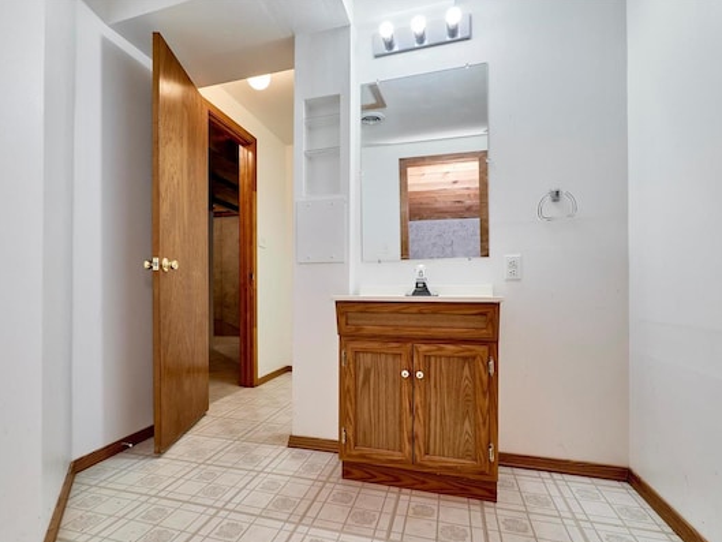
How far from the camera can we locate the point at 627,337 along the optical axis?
5.81 ft

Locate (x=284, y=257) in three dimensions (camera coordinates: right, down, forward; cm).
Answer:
(-80, -14, 389)

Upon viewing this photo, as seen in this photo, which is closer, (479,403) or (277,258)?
(479,403)

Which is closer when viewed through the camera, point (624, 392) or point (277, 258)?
point (624, 392)

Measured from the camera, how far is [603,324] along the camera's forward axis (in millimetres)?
1792

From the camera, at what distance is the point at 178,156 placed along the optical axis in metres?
2.09

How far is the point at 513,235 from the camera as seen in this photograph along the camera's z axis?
189 cm

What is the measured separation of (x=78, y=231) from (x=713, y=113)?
2.48m

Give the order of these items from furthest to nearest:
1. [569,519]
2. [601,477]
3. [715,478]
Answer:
1. [601,477]
2. [569,519]
3. [715,478]

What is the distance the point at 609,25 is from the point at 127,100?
241 centimetres

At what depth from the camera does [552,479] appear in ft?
5.71

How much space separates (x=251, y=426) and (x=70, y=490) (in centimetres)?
97

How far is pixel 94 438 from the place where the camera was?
177 cm

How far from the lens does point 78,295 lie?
1724 millimetres

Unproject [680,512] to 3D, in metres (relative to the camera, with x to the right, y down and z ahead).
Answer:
(1.08, 0.82, 1.39)

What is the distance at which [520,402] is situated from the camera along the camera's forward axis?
1865 millimetres

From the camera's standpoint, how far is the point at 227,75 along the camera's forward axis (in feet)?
7.84

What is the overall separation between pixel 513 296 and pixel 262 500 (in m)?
1.42

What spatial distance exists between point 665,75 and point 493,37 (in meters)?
0.77

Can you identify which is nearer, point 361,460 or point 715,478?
point 715,478

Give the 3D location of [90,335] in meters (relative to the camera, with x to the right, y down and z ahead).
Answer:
(-1.33, 0.31, 1.78)

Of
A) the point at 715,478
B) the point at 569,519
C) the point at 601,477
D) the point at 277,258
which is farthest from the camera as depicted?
the point at 277,258

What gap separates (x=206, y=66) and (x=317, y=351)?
1.83 metres
